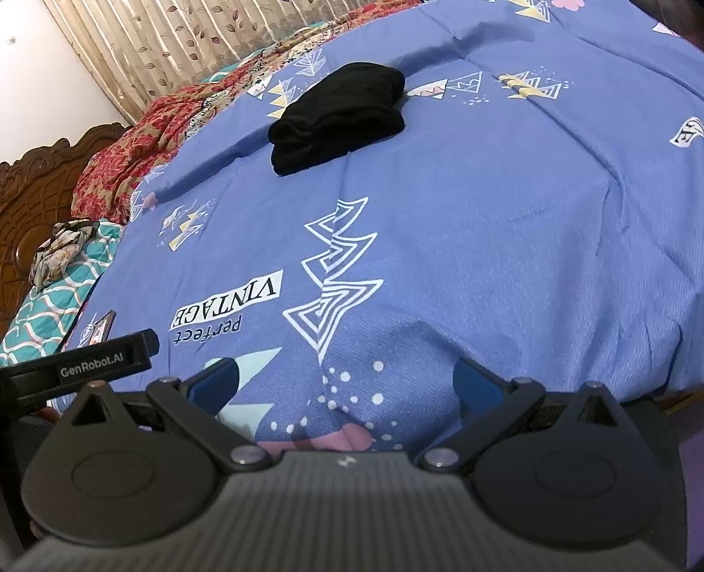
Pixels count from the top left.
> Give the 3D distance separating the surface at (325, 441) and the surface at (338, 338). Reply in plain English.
The direct distance between the surface at (325, 441) and the surface at (338, 338) works out to 2.5 inches.
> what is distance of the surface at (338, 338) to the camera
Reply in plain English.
The distance between the camera and the surface at (338, 338) comes out to 7.9 inches.
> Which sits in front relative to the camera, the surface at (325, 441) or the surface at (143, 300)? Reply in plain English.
Looking at the surface at (325, 441) and the surface at (143, 300), what sits nearer the lens is the surface at (325, 441).
